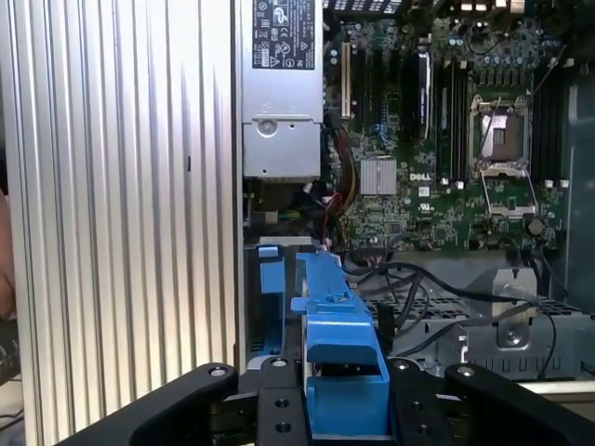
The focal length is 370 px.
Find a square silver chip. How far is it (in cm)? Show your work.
Position in the image: (376, 172)
Edges: (378, 160), (378, 194)
Size in the image = 194 - 160 = 34 px
Actual size: about 4.2 cm
Distance from the camera = focal length * actual size / size in the image = 370 * 4.2 / 34 = 45.7 cm
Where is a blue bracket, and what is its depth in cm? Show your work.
Position in the image: (348, 404)
Edges: (306, 350), (377, 338)
Size in the image = sqrt((377 - 306)^2 + (350 - 338)^2) = 72 px
Actual size: about 2.0 cm
Distance from the camera = focal length * actual size / size in the image = 370 * 2.0 / 72 = 10.3 cm
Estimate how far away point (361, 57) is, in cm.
44.6
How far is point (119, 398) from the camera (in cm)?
48.2
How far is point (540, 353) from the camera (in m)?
0.39
